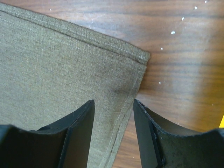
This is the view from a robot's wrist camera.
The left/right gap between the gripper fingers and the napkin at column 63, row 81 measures 7 centimeters to the left.
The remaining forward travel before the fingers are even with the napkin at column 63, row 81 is 5 centimeters.
